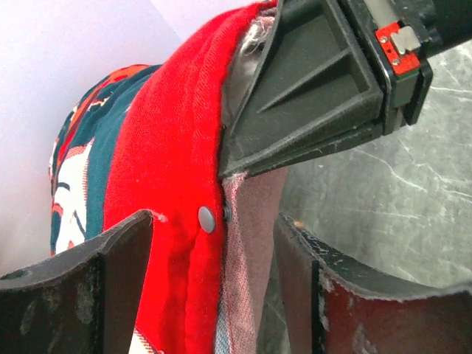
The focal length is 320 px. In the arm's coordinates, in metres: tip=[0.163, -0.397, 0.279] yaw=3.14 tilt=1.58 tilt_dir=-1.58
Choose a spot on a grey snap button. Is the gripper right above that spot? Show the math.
Grey snap button: pixel (205, 215)
Where the gripper would land: (230, 232)
Offset right in the image ~ -0.009 m
Offset up in the image ~ 0.008 m
Image right, in the arm's axes = (cos(yaw), sin(yaw)) = (cos(3.14), sin(3.14)) = (-1.000, 0.002)
Image up, in the arm's axes = (-sin(yaw), cos(yaw)) = (-0.002, -1.000)
Move = offset right * image right + offset up * image up = -0.009 * (-1.000, 0.002) + 0.008 * (-0.002, -1.000) = (0.009, -0.008) m
Target = tip + move = (0.163, -0.397) + (0.009, -0.008) = (0.172, -0.405) m
Distance to move = sqrt(0.009**2 + (-0.008)**2) = 0.012 m
Lined up (within 0.02 m)? 0.012 < 0.02, so yes
